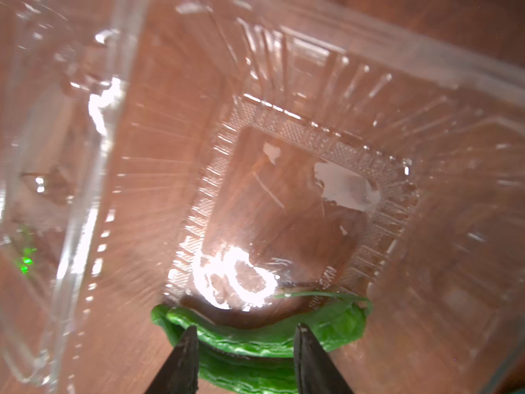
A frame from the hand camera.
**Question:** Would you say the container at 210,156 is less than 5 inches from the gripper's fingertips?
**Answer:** Yes.

